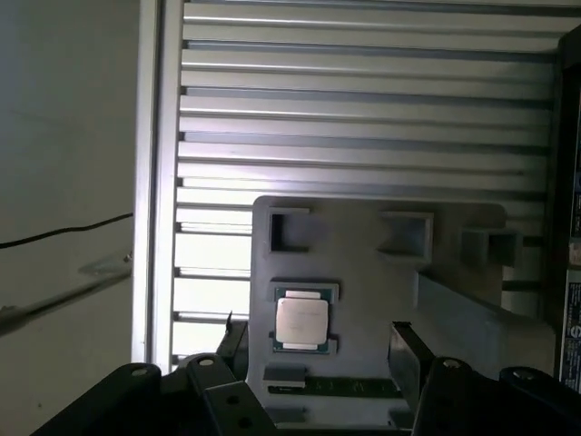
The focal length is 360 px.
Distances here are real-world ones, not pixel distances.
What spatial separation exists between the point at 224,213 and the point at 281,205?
5.1cm

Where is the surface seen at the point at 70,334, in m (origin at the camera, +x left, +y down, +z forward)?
(0.724, 0.368, 1.164)

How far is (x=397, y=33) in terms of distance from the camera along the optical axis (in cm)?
30.6

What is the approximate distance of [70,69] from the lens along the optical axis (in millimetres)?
1124

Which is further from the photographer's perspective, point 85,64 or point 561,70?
point 85,64

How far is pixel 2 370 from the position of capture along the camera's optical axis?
1.18m

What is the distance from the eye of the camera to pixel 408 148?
31.0 cm

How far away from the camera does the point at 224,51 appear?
1.012ft

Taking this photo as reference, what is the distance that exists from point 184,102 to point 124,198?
0.94 metres

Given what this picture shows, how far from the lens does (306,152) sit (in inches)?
12.25

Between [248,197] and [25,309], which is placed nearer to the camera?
[248,197]

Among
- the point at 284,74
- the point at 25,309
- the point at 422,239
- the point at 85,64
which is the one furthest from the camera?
the point at 85,64

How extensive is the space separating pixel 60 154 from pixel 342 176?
1150mm

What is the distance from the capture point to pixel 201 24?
1.010ft

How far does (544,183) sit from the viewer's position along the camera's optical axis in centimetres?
30.9

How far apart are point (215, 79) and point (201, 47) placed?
0.03 meters

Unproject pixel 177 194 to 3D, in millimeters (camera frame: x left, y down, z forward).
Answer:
(100, -24, 314)

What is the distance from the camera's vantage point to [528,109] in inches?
12.07

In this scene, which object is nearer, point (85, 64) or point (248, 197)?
point (248, 197)

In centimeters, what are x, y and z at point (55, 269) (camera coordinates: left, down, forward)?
(76.4, 15.2, 115.2)

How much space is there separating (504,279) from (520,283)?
15mm

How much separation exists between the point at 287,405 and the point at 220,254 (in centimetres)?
14.4

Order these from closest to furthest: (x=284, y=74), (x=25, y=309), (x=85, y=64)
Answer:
(x=284, y=74) → (x=25, y=309) → (x=85, y=64)
